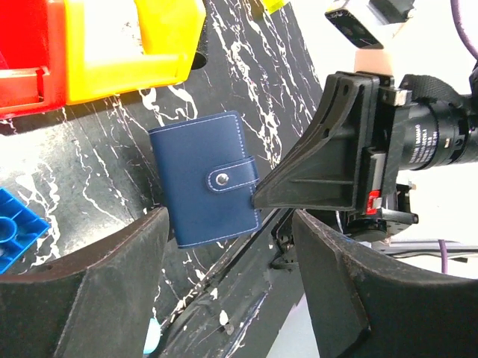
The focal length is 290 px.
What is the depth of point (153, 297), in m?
0.124
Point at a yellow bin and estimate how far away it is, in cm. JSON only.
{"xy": [169, 24], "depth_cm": 25.6}
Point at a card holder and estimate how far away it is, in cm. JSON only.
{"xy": [208, 171], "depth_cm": 23.6}
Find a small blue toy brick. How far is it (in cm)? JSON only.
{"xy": [22, 227], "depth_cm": 15.9}
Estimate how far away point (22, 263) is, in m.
0.186
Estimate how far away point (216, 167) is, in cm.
23.5
